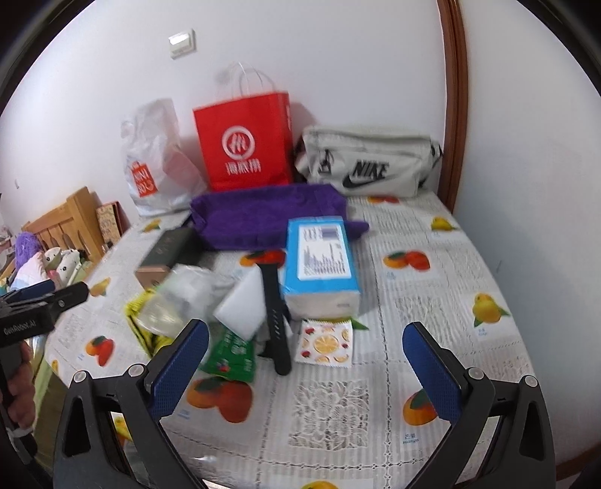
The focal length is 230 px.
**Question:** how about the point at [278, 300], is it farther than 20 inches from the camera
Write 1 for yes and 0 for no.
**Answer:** 0

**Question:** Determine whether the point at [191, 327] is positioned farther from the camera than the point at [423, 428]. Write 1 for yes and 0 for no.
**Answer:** 0

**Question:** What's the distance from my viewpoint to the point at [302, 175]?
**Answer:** roughly 23.8 inches

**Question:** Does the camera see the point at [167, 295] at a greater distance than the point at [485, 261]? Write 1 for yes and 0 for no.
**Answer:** 0

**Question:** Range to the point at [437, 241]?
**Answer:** roughly 16.0 inches

